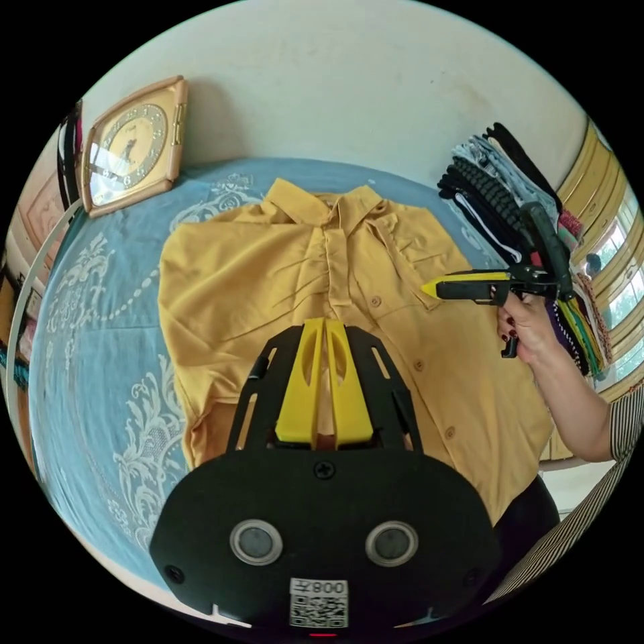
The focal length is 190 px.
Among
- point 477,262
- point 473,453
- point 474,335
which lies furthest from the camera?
point 477,262

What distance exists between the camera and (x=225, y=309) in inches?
10.72

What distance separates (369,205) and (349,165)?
0.45 metres

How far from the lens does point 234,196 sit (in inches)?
16.55

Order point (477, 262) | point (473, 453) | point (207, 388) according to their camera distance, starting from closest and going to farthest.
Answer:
point (207, 388) → point (473, 453) → point (477, 262)

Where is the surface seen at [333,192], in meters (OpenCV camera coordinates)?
(0.031, -0.413, 0.493)

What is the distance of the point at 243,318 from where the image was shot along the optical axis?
0.893 feet

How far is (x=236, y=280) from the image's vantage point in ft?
0.96

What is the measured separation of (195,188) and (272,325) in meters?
0.57

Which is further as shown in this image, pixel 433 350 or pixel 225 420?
pixel 433 350

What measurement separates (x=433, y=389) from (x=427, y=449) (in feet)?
0.34

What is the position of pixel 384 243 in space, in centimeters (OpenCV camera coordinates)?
(13.9, -19.1, 39.3)

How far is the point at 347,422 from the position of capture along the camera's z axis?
66 millimetres

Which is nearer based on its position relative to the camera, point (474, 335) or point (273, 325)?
point (273, 325)

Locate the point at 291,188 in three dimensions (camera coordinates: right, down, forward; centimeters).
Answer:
(-7.3, -31.5, 35.5)

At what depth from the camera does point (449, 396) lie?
0.29 metres

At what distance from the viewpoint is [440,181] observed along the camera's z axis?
71.3cm

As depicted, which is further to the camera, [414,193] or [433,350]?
[414,193]

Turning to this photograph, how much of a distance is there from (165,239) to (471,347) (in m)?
0.75

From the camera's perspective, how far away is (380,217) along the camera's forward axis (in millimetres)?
439

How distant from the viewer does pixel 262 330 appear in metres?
0.27

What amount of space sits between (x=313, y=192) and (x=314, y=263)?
0.33m

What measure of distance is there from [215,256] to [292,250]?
0.15 metres
